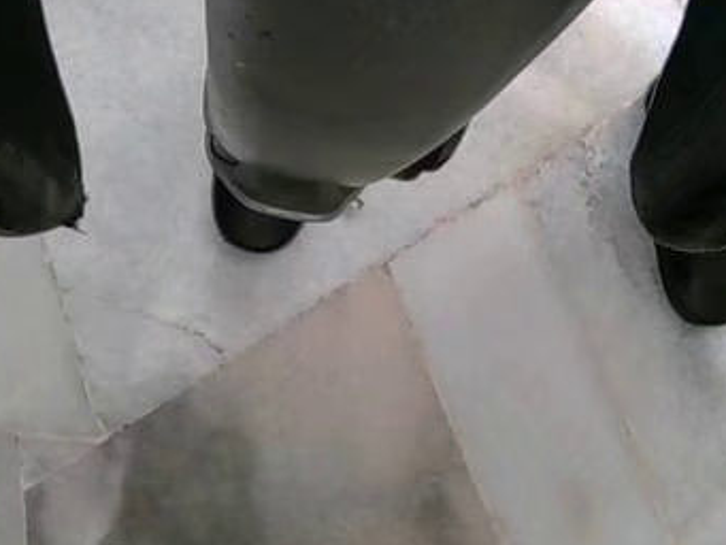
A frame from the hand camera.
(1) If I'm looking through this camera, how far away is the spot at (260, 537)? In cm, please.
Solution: About 59.5 cm
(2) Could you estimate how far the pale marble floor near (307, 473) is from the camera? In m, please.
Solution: About 0.604 m
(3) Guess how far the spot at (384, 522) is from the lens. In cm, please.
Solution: About 60.7 cm
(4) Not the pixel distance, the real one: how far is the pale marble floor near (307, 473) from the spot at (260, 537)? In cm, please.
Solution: About 5.5 cm
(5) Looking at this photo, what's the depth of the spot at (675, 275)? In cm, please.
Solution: About 63.7 cm
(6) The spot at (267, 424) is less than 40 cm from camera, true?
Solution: No
